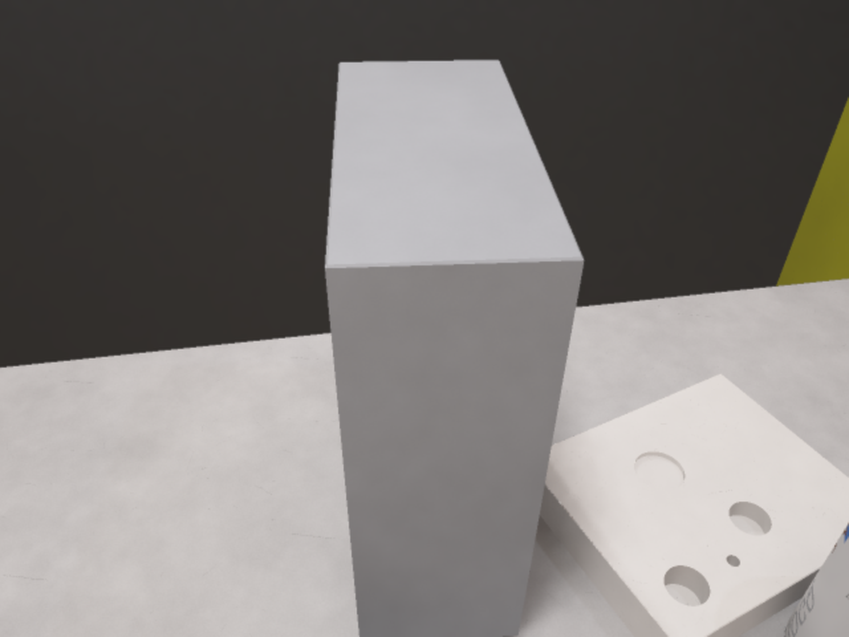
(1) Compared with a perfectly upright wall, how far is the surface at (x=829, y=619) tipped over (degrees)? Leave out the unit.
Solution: 0
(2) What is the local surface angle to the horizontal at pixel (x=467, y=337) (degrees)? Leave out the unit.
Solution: 90
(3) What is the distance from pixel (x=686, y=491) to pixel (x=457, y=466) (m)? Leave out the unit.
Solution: 0.184
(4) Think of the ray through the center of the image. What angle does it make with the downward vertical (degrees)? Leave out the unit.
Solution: 51
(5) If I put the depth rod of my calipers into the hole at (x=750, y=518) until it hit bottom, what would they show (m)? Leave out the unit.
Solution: 0.012
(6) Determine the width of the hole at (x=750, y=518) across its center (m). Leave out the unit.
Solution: 0.022
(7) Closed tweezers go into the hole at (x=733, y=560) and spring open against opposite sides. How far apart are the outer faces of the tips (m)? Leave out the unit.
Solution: 0.007
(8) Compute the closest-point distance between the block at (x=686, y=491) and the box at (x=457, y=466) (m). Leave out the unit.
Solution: 0.016
